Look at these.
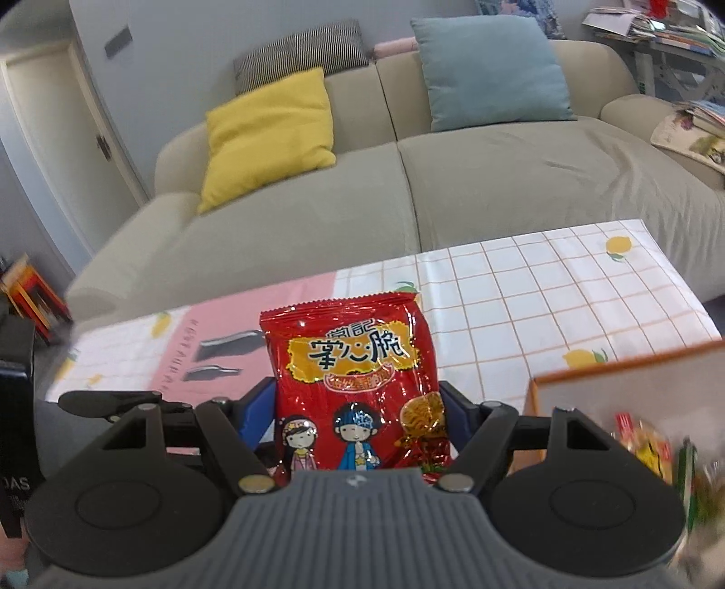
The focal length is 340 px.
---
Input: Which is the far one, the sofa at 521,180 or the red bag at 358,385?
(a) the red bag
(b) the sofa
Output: b
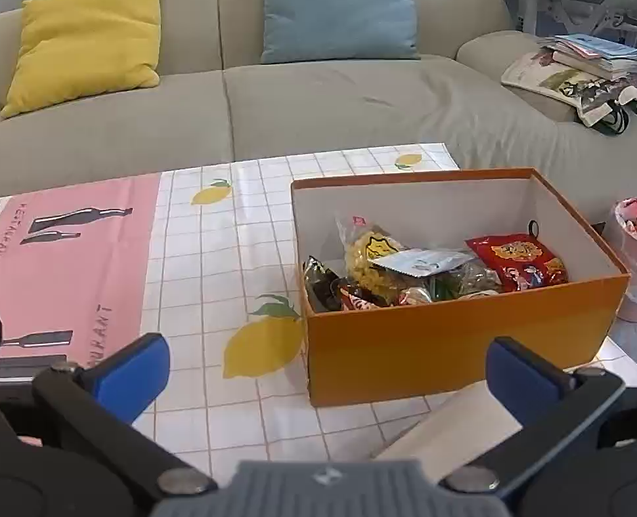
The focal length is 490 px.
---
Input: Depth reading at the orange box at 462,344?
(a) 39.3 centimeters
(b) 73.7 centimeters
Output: a
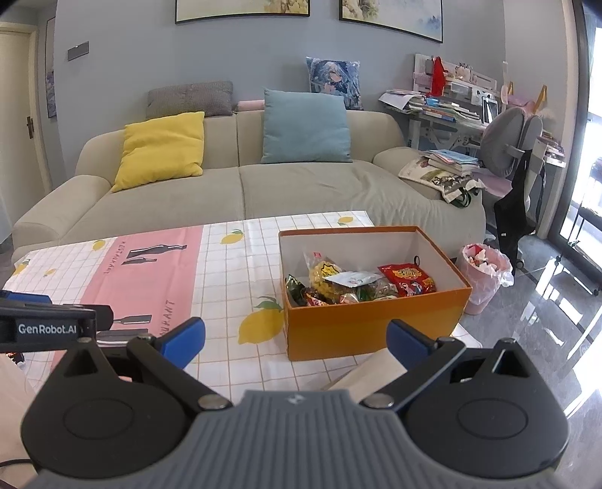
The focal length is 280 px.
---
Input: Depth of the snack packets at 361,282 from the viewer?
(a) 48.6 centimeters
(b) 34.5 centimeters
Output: a
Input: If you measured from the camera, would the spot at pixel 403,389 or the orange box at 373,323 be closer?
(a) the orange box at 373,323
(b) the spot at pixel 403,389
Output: b
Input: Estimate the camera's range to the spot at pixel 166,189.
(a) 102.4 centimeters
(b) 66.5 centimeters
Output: a
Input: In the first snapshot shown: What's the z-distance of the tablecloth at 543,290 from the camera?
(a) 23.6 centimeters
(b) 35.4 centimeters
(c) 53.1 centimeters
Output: b
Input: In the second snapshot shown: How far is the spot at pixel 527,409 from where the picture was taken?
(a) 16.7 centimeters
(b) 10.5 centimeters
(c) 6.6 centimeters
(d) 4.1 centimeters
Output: b
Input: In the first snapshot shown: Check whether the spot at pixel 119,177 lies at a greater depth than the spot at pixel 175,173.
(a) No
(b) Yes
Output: b
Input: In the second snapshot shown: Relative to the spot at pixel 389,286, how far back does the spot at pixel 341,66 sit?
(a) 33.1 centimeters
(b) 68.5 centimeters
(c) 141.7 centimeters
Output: b
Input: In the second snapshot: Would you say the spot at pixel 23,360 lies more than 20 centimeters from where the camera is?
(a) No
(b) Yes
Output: b
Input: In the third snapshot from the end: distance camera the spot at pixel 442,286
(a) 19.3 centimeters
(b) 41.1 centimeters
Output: b
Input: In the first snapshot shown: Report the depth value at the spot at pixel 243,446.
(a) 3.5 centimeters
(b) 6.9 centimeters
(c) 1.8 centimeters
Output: b
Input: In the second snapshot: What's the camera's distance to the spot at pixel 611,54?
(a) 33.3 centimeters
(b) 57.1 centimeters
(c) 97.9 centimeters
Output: c
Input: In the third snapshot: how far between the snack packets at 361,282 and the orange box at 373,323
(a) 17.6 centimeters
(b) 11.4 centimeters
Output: b
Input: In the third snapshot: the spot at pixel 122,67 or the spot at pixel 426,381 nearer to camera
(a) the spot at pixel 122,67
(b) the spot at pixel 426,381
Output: b
